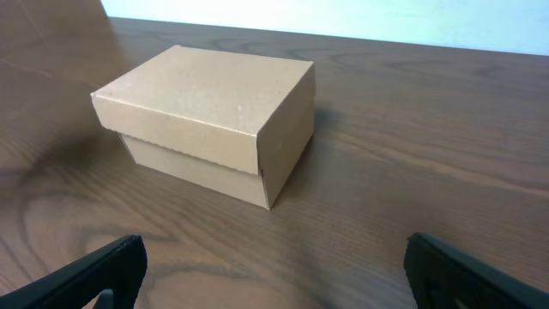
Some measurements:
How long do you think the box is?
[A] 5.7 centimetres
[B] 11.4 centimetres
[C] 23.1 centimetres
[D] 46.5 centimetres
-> C
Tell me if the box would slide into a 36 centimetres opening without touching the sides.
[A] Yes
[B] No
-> A
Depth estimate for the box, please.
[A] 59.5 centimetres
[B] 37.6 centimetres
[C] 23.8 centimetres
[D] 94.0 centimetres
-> C
